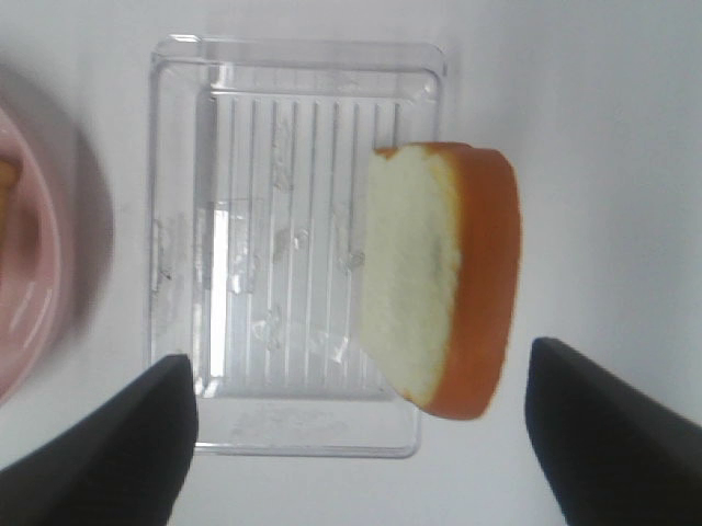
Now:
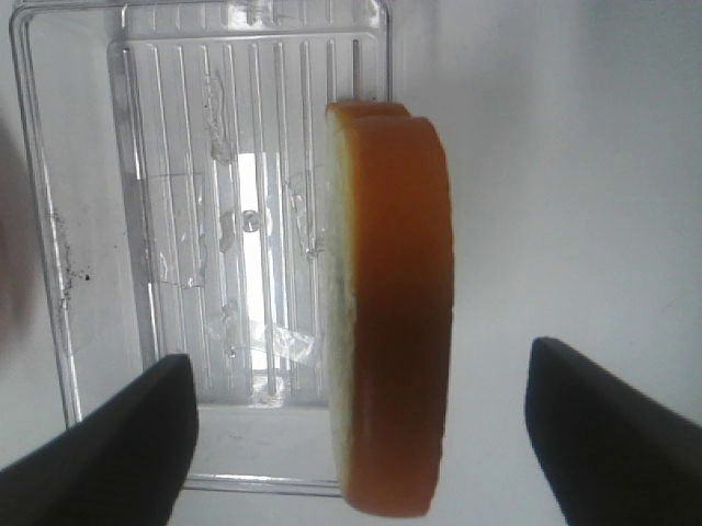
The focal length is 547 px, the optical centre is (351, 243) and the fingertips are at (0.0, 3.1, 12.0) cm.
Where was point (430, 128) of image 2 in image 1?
[498, 153]
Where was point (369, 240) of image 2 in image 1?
[471, 222]
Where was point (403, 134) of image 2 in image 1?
[486, 159]
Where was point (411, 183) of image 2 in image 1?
[497, 188]
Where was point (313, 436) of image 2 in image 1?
[342, 419]
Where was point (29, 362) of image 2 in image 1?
[80, 361]
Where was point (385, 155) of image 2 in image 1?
[478, 170]
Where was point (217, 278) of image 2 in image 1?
[266, 286]
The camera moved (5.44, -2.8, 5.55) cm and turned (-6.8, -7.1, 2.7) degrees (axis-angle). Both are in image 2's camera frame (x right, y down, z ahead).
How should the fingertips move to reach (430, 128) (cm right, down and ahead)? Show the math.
In image 1: (498, 153)
Lens distortion: small
Without the rotation = (498, 153) rotated by (6.8, 7.1, -2.7) degrees = (573, 70)
Disparity in x = 573 - 430 = 143 px
Pixels from centre = 573 - 351 = 222 px
Depth = (focal length × move right - pixels from centre × move ahead) / disparity = (547 × 5.44 - 222 × 5.55) / 143 = (2975.68 - 1232.1) / 143 = 1743.58 / 143 = 12.2 cm
Right of the camera = (x - centre x) × depth / focal length = (430 - 351) × 12.2 / 547 = 1.8 cm
Down from the camera = (y - centre y) × depth / focal length = (128 - 243) × 12.2 / 547 = -2.6 cm
Offset = (right, down, depth) - fingertips = (1.8, -2.6, 12.2) - (0.0, 3.1, 12.0) = (1.8, -5.7, 0.2) cm
If I closed now, would that point be between the fingertips? no
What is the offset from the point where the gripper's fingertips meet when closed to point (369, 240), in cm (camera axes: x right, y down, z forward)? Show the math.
In image 1: (471, 222)
Lens distortion: small
Without the rotation = (471, 222) rotated by (6.8, 7.1, -2.7) degrees = (544, 147)
Disparity in x = 544 - 369 = 175 px
Pixels from centre = 544 - 351 = 193 px
Depth = (focal length × move right - pixels from centre × move ahead) / disparity = (547 × 5.44 - 193 × 5.55) / 175 = (2975.68 - 1071.15) / 175 = 1904.53 / 175 = 10.9 cm
Right of the camera = (x - centre x) × depth / focal length = (369 - 351) × 10.9 / 547 = 0.4 cm
Down from the camera = (y - centre y) × depth / focal length = (240 - 243) × 10.9 / 547 = -0.1 cm
Offset = (right, down, depth) - fingertips = (0.4, -0.1, 10.9) - (0.0, 3.1, 12.0) = (0.4, -3.2, -1.1) cm
If I closed now, would that point be between the fingertips? no
